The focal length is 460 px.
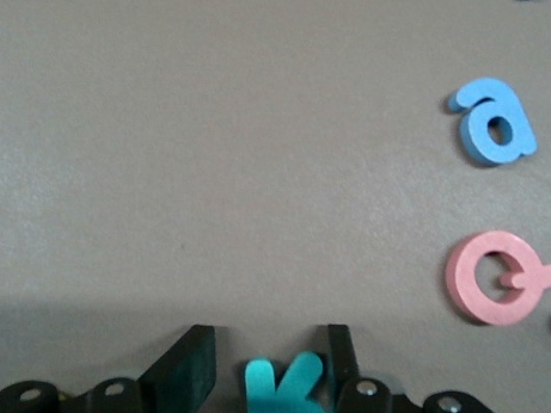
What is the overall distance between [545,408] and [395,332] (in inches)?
2.35

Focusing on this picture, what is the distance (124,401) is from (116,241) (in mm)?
62

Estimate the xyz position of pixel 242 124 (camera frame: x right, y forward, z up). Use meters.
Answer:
(-0.012, 0.169, 0.030)

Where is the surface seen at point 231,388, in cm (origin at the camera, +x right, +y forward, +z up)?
(-1.4, 15.6, -6.0)

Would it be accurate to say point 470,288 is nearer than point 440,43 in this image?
Yes

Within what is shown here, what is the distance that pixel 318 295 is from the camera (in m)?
0.161

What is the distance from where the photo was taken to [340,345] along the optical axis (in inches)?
5.70

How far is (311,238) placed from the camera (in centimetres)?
16.4

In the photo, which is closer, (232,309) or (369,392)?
(369,392)

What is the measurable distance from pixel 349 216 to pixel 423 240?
28 mm

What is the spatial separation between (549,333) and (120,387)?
14.5cm

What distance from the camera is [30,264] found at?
15.9 centimetres

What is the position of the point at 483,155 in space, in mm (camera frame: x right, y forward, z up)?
(76, 164, 18)

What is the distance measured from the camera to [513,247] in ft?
0.522

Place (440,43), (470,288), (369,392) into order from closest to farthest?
(369,392) → (470,288) → (440,43)

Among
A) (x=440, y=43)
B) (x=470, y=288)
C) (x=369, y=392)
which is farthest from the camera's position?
(x=440, y=43)

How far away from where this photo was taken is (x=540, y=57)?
178 millimetres

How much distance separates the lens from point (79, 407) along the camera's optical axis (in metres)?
0.113

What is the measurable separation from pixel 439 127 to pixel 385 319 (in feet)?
0.244

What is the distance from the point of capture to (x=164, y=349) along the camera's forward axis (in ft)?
0.515

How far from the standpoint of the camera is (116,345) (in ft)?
0.513

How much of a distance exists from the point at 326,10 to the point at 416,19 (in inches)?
1.41

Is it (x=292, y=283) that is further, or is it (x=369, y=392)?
(x=292, y=283)
